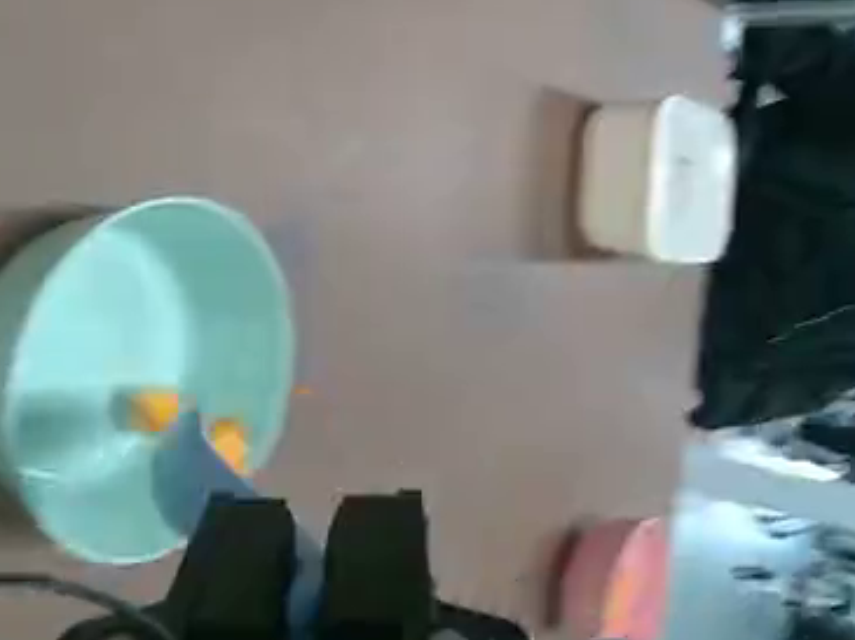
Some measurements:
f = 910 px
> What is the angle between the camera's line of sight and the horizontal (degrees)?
31
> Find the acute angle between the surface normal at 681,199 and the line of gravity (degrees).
2
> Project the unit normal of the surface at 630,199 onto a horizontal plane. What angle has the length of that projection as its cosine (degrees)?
6
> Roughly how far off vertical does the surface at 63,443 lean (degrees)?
88
